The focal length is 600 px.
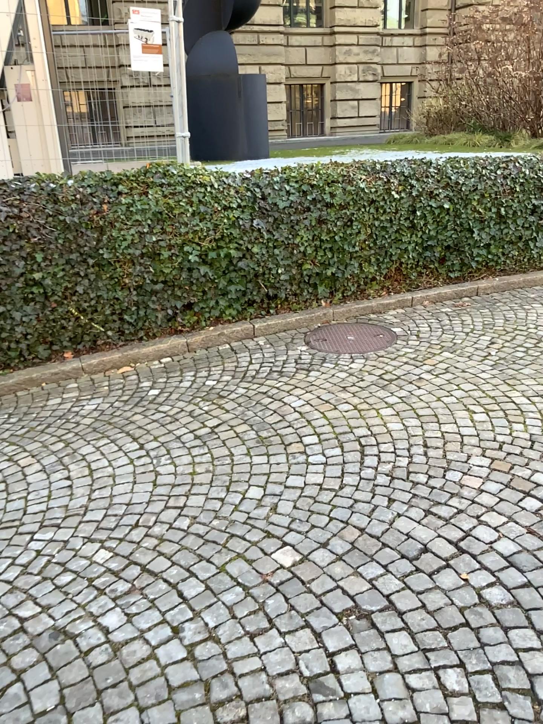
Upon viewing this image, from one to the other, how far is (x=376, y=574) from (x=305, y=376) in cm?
201

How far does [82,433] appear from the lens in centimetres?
374

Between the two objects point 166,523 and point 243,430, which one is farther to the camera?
point 243,430

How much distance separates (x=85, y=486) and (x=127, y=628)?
1.09m

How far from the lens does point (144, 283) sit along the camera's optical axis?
4.86 metres

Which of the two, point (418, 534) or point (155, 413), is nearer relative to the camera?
point (418, 534)

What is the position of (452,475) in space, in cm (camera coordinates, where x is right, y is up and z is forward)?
(90, -60, 297)

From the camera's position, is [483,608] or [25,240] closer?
[483,608]

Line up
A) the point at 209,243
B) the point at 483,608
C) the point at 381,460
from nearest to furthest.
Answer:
the point at 483,608
the point at 381,460
the point at 209,243

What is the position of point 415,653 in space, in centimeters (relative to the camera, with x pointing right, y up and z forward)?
(49, -100, 201)

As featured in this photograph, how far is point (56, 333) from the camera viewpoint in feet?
15.5

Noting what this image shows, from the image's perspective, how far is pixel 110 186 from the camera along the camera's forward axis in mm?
4754

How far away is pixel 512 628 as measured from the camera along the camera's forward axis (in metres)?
2.09

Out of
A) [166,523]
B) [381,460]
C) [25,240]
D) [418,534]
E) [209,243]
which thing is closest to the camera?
[418,534]

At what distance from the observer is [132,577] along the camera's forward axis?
8.07 ft

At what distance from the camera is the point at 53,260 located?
458 cm

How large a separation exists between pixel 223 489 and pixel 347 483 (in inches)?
24.6

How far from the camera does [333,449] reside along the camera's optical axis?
130 inches

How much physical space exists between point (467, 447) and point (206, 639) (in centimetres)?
176

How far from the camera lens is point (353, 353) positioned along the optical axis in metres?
4.56

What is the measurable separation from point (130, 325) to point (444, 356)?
8.16 feet

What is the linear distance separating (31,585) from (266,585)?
0.97 meters

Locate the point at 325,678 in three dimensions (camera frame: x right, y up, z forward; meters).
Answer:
(0.18, -1.04, 1.93)
